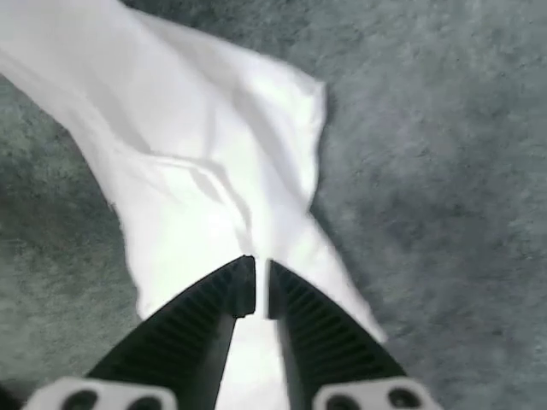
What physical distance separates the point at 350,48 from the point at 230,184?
0.306 feet

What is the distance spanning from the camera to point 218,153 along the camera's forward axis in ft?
0.670

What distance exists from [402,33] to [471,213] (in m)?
0.107

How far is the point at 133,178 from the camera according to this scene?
8.17 inches

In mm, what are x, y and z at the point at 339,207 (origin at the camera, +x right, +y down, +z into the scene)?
(33, 1, 219)

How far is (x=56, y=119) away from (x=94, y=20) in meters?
0.052

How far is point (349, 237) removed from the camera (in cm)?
22.5

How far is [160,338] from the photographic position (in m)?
0.092

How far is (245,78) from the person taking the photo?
0.195m

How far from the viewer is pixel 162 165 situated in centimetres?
20.3

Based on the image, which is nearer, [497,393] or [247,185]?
[247,185]

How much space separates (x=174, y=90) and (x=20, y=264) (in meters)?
0.135

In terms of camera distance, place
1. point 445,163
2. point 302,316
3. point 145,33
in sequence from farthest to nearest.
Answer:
point 445,163 → point 145,33 → point 302,316

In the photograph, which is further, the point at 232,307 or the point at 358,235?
the point at 358,235

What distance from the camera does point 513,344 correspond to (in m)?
0.255

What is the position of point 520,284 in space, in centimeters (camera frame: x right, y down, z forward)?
(14.9, 4.9, 24.1)

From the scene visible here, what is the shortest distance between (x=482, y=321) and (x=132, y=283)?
0.722ft

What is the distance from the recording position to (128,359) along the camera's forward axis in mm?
84

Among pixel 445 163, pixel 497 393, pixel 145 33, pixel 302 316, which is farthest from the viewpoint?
pixel 497 393

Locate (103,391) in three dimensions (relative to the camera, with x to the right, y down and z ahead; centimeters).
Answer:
(-3.3, 3.4, 7.1)

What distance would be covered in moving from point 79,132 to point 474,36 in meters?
0.207

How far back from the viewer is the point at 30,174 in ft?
0.673

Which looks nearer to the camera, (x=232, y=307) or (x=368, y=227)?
(x=232, y=307)
